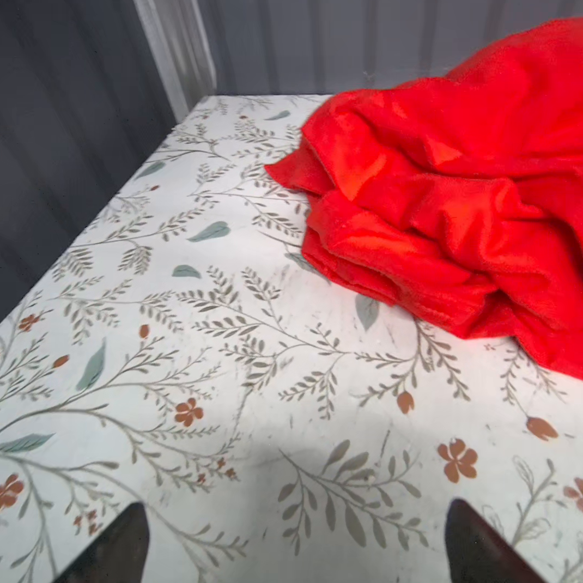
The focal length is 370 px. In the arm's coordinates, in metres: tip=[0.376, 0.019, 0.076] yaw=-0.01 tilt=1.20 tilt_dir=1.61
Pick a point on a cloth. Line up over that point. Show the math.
Cloth: pixel (518, 188)
Going straight down, the gripper lands at: (314, 569)
Offset right in the picture ≈ 0.104 m
Offset up in the picture ≈ 0.121 m
Picture right, in the arm's axes = (cos(yaw), sin(yaw)) = (cos(-0.01), sin(-0.01)) = (1.000, -0.010)
Picture up, in the arm's axes = (-sin(yaw), cos(yaw)) = (0.010, 1.000)
Move = offset right · picture right + offset up · picture up = 0.104 · (1.000, -0.010) + 0.121 · (0.010, 1.000) = (0.105, 0.120) m
Goal = tip + move = (0.376, 0.019) + (0.105, 0.120) = (0.481, 0.139) m
Length of the move = √(0.105² + 0.120²) = 0.159 m
Already lined up (within 0.02 m)? 0.159 ≥ 0.02, so no
